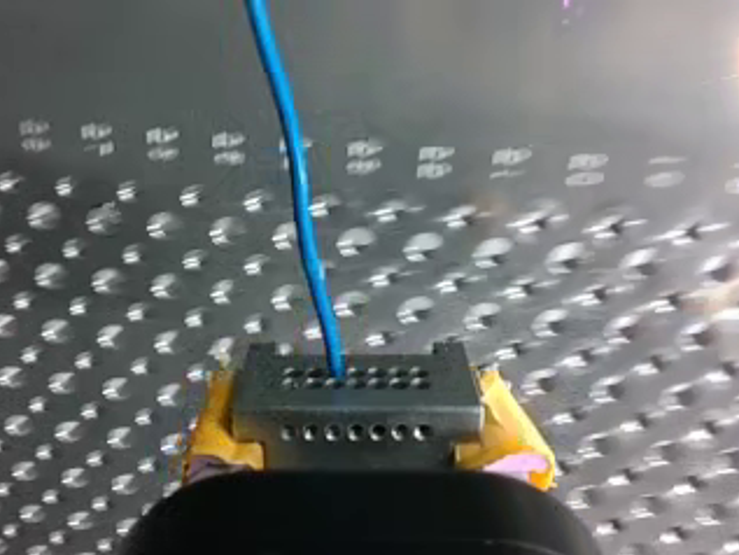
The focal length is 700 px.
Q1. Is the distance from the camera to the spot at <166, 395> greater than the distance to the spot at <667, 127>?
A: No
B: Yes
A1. B

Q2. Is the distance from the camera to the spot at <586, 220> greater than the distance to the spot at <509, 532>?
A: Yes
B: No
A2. A

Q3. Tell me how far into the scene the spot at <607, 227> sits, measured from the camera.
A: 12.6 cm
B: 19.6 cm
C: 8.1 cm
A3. B

